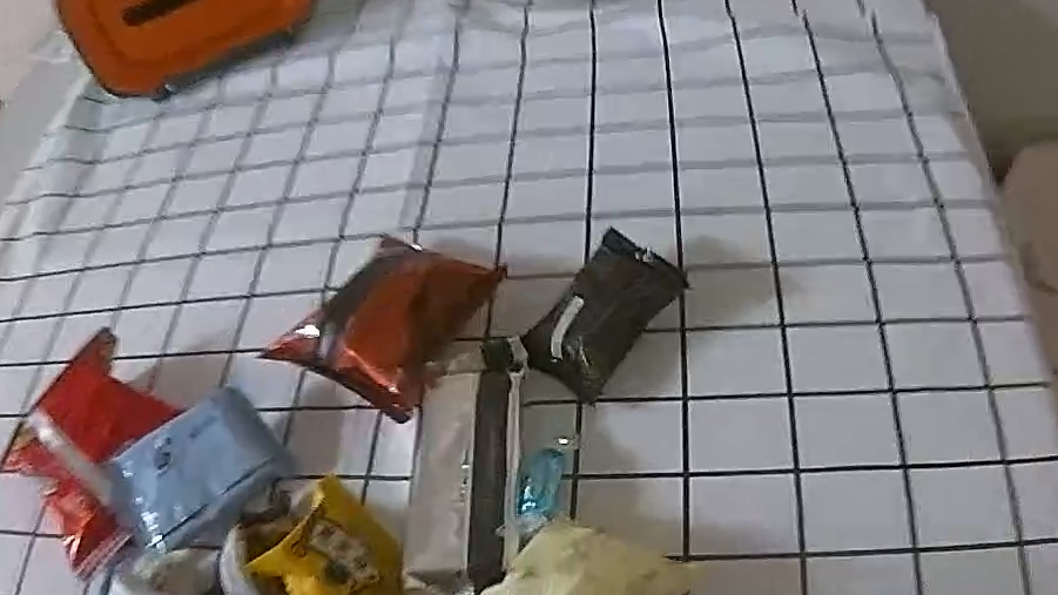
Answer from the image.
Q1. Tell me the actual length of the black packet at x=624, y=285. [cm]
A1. roughly 7.1 cm

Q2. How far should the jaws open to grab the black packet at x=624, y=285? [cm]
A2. roughly 3.8 cm

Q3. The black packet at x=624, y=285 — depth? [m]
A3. roughly 0.383 m

